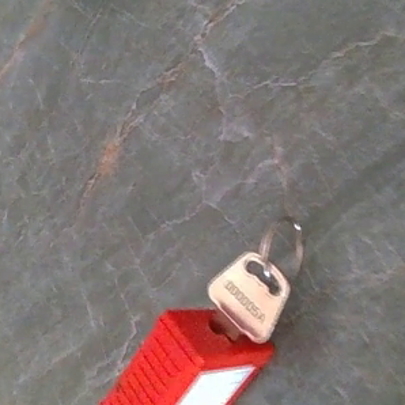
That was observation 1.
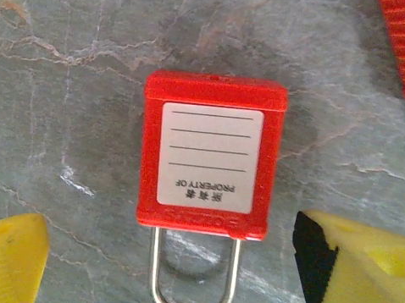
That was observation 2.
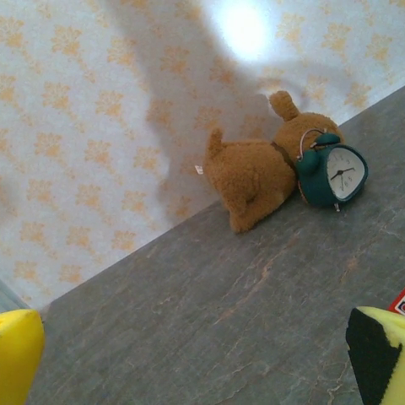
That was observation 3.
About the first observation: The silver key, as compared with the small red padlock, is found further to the right in the image.
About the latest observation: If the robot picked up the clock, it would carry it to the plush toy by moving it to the left in the frame.
